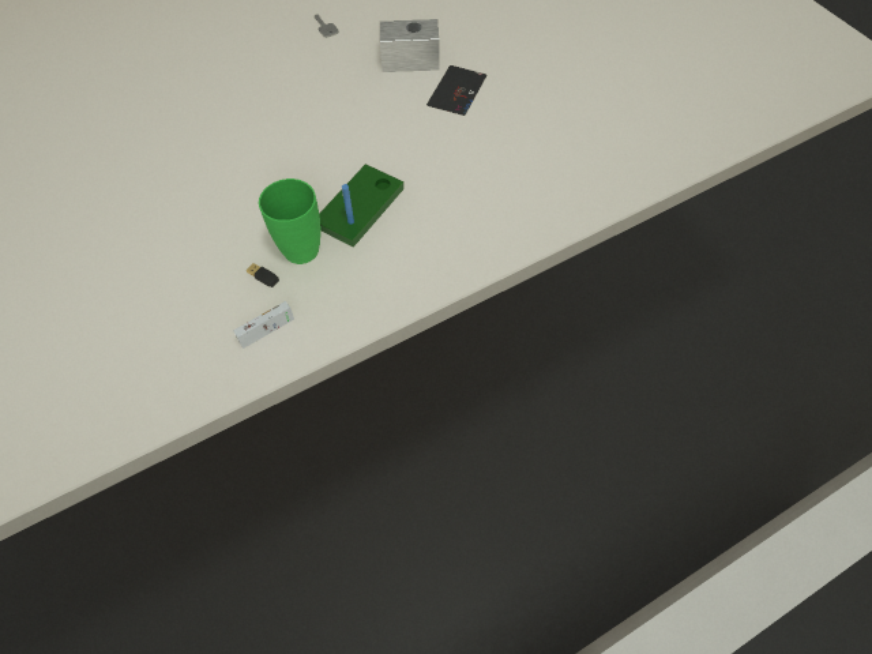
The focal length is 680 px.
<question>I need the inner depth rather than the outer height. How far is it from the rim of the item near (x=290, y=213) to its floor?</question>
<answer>0.081m</answer>
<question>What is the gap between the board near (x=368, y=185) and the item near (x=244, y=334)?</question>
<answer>0.106m</answer>
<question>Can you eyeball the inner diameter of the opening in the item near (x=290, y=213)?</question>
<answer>0.054m</answer>
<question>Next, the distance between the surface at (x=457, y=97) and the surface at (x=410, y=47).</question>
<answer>0.088m</answer>
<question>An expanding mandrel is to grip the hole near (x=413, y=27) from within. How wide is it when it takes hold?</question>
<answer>0.021m</answer>
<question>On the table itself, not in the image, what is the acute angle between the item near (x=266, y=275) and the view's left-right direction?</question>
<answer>33 degrees</answer>
